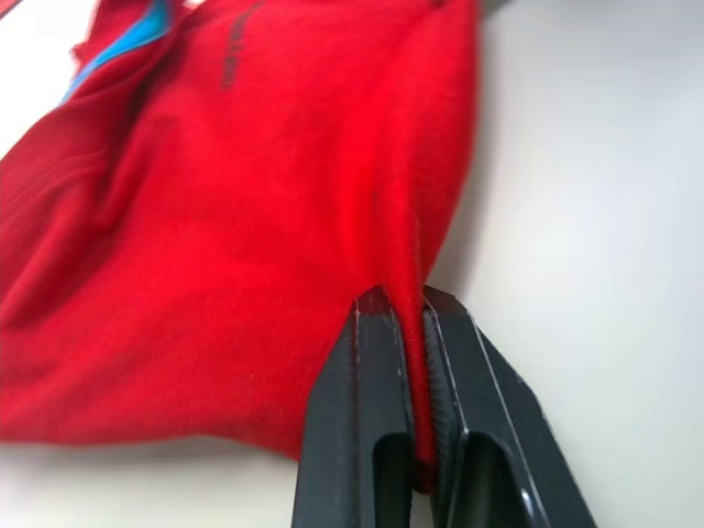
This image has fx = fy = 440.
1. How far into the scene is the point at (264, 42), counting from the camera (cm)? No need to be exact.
It's roughly 16 centimeters from the lens.
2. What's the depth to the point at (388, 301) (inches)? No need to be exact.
That's 3 inches.
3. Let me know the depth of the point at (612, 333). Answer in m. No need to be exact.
The camera is 0.09 meters from the point at (612, 333).
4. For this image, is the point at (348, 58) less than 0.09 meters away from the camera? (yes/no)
No
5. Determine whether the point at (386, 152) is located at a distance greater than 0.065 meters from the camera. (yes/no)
Yes
